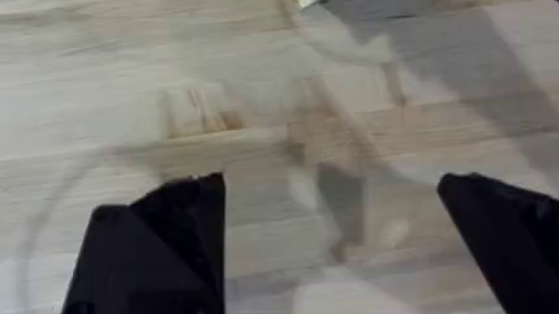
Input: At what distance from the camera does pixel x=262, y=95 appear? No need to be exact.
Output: 46 centimeters
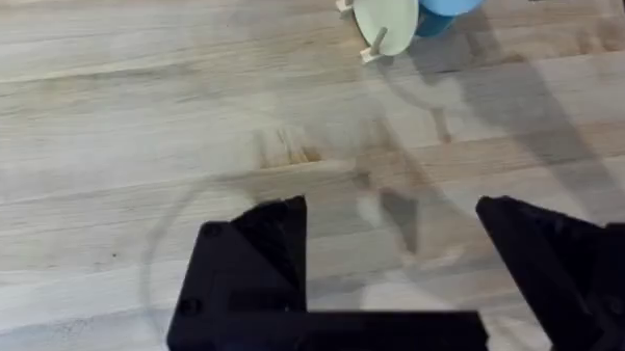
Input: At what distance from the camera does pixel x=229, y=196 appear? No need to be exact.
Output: 44 centimeters
